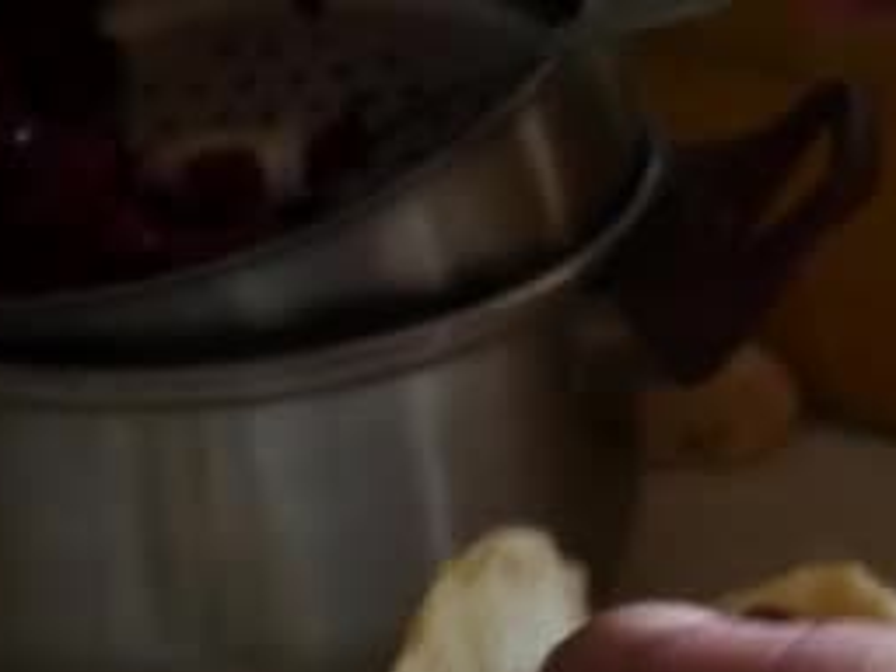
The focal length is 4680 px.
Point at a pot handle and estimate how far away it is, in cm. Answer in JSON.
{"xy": [740, 229], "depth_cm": 102.3}
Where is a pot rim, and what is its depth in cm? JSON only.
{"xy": [292, 362], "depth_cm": 95.7}
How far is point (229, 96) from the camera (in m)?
1.05
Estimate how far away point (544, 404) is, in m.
1.01
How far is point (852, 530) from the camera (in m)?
1.14
